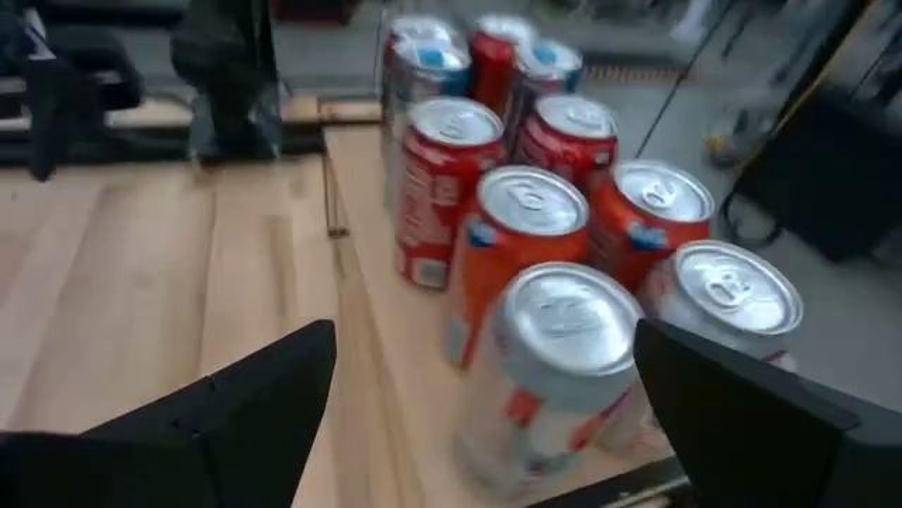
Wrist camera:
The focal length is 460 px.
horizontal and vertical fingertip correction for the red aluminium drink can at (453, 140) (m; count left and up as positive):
0.008, 0.026
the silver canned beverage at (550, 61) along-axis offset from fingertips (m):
0.263
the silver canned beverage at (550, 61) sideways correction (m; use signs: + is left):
-0.063
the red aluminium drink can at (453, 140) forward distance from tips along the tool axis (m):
0.169
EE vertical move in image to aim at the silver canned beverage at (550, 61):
up
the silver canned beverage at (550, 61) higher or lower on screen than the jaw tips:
higher
